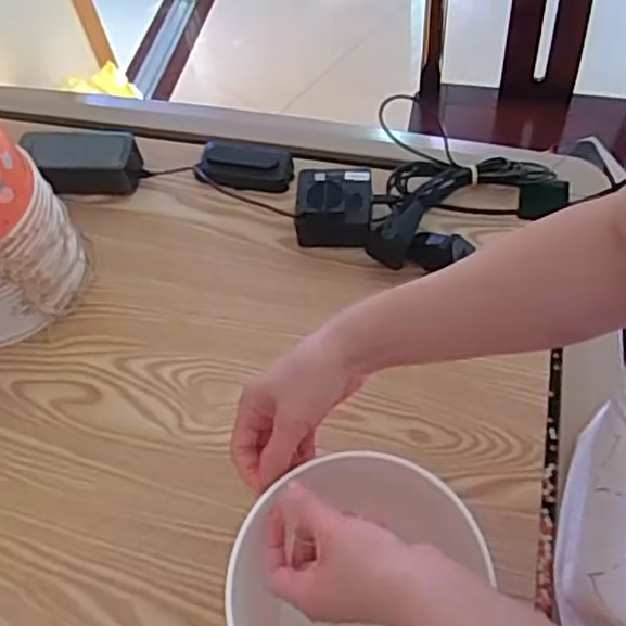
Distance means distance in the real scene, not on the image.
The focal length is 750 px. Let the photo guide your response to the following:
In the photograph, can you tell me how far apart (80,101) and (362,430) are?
21.95 inches

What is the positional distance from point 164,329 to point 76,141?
0.828ft

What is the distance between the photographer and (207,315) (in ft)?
2.443

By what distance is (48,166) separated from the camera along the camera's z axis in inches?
31.42

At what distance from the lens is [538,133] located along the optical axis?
54.34 inches

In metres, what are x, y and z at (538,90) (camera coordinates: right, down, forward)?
(0.420, -0.415, 1.327)

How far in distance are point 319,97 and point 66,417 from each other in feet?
4.712

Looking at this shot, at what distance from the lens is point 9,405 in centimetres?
71.5

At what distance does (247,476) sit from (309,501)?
0.263 ft

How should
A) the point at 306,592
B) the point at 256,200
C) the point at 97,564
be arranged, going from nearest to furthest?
the point at 306,592
the point at 97,564
the point at 256,200

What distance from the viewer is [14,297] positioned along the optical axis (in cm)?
69.6

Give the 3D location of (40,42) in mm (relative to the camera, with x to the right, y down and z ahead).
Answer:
(-605, -601, 1595)

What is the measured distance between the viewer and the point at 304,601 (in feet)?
1.567

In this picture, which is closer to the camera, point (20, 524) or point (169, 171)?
point (20, 524)

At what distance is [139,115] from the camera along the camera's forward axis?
34.90 inches

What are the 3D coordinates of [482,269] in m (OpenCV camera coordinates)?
(0.114, -0.031, 0.501)

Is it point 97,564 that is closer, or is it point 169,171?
point 97,564

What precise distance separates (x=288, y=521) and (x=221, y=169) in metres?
0.417

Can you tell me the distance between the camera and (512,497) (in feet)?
2.096

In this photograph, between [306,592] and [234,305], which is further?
[234,305]

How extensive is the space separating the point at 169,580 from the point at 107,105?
56.5 centimetres

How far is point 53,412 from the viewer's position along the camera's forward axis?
0.708 meters

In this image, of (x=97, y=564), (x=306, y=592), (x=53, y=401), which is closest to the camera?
(x=306, y=592)
